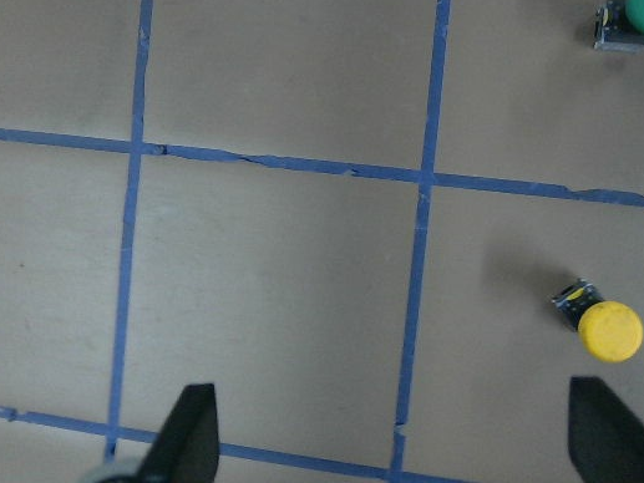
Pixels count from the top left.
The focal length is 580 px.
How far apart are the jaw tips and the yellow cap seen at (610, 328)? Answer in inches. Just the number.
10.0
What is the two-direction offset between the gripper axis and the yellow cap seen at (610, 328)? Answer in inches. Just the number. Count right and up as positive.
[6.0, -2.1]
